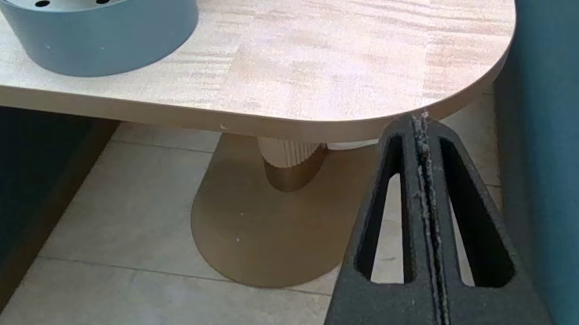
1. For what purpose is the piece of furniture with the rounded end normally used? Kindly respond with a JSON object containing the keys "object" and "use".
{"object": "table", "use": "providing a flat surface on which to place items, such as for dining or working"}
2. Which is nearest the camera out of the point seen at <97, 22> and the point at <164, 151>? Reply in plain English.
It looks like the point seen at <97, 22> is nearer.
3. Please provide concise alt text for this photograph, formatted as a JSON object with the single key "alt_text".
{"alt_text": "A black gripper in front of a light-topped table with a rounded end and a pedestal base, standing on a tiled floor, with a blue-grey round object on top."}
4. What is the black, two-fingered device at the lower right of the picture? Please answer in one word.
Gripper
